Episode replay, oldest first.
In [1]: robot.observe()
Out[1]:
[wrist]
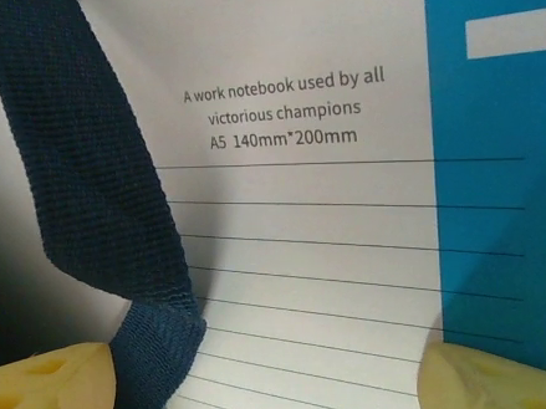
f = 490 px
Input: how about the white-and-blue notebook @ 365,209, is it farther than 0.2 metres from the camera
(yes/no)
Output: no
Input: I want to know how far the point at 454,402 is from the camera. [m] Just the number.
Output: 0.082
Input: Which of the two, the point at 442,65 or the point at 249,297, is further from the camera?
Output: point at 249,297
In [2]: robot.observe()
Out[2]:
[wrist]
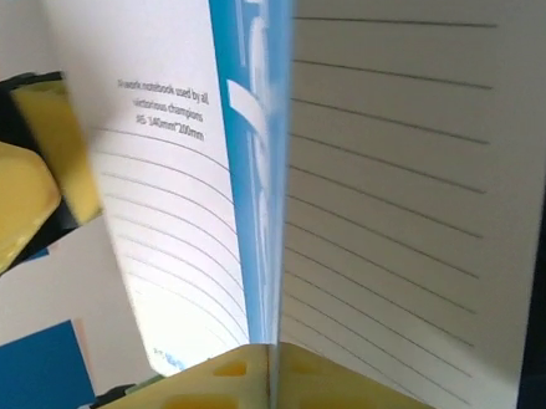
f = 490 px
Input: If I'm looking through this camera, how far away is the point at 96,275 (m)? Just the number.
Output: 0.824
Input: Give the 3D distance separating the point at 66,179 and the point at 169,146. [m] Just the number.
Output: 0.051
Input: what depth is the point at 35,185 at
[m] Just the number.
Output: 0.133
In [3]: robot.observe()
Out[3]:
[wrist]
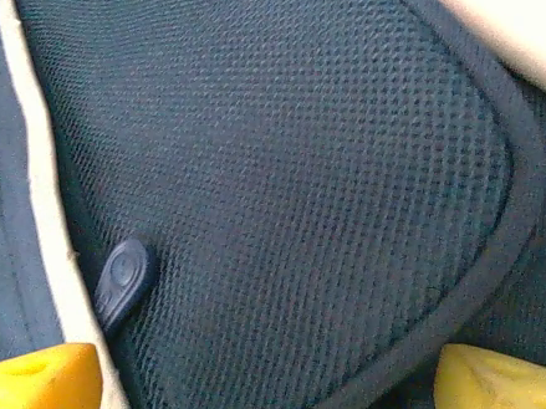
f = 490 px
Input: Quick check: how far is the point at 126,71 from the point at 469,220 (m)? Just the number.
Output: 0.107
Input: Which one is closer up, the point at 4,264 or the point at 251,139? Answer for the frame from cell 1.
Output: point at 251,139
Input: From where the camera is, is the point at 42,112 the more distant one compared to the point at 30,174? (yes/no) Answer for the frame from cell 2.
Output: yes
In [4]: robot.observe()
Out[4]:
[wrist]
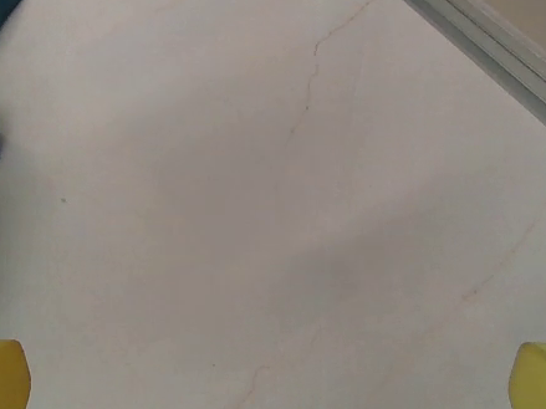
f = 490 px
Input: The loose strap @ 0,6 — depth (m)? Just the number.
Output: 0.337
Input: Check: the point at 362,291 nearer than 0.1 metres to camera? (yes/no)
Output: no
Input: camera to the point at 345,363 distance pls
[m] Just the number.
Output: 0.201
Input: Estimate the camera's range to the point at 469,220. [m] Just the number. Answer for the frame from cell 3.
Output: 0.082
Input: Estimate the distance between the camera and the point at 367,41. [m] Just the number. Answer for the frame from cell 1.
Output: 0.079
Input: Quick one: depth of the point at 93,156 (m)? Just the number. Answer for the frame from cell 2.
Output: 0.168
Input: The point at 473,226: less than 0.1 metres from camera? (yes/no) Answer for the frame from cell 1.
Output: yes
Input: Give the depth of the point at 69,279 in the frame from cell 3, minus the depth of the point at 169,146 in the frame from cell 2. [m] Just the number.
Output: -0.028
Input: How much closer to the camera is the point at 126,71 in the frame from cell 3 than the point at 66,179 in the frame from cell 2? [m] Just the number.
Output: 0.030
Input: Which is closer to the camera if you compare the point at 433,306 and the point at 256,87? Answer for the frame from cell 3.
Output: point at 433,306
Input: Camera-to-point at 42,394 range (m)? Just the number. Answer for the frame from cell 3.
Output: 0.073
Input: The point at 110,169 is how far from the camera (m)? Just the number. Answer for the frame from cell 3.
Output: 0.136
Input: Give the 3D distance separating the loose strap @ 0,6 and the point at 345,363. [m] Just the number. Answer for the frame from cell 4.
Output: 0.333
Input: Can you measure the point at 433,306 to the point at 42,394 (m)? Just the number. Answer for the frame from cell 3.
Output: 0.064
